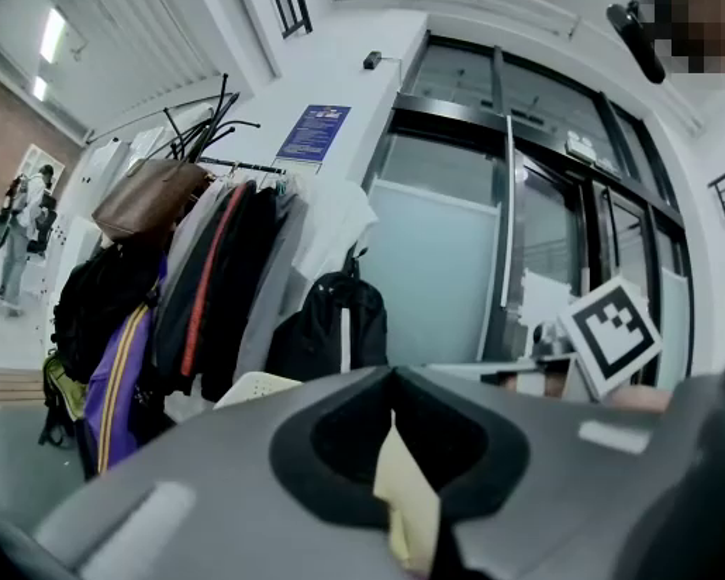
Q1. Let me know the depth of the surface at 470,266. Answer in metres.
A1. 1.151

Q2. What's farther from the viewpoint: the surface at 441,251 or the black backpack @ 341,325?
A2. surface at 441,251

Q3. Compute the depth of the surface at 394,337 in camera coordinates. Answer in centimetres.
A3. 116.6

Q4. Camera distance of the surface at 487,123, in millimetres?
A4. 1127

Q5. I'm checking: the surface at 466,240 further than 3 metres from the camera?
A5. no

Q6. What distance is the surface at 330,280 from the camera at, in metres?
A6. 0.612

